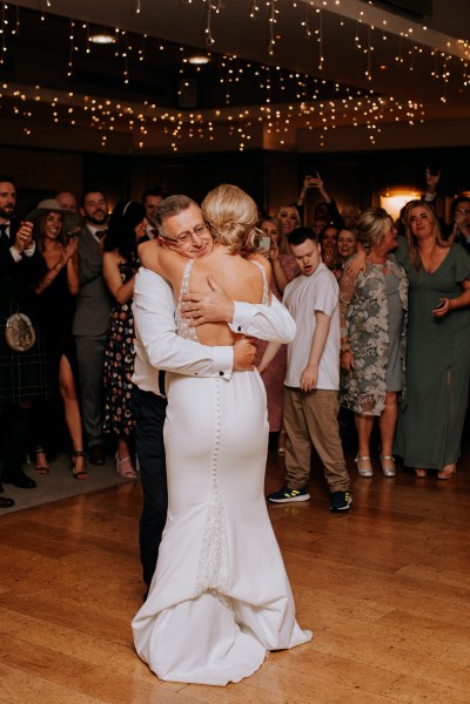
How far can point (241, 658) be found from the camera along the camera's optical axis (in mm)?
2969

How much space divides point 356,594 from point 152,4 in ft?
11.8

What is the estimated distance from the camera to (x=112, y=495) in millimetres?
5109

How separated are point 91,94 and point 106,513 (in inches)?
243

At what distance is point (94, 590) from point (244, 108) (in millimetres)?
7666

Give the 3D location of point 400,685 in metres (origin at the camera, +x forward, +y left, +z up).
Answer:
(2.84, -0.48, -0.98)

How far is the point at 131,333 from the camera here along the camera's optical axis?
18.0 ft

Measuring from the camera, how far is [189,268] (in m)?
2.94

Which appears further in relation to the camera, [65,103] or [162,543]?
[65,103]

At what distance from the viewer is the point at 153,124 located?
1112 cm

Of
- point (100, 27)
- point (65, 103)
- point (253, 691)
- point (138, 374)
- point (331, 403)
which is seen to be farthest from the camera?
point (65, 103)

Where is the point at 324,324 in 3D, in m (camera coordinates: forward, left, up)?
(4.76, -0.44, 0.14)

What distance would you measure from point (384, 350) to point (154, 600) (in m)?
2.86

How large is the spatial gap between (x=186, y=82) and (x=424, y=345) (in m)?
5.98

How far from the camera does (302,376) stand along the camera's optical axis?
479 centimetres

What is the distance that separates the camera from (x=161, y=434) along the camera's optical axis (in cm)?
330

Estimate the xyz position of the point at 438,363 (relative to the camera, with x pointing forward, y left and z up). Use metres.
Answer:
(5.62, -1.18, -0.06)

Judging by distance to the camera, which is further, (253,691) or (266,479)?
(266,479)

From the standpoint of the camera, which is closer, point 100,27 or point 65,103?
point 100,27

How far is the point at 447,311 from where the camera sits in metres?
5.49

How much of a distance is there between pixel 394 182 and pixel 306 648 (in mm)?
8474

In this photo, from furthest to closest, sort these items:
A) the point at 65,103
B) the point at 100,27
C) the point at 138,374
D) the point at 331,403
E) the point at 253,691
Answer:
the point at 65,103, the point at 100,27, the point at 331,403, the point at 138,374, the point at 253,691

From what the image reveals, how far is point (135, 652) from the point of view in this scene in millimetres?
3092
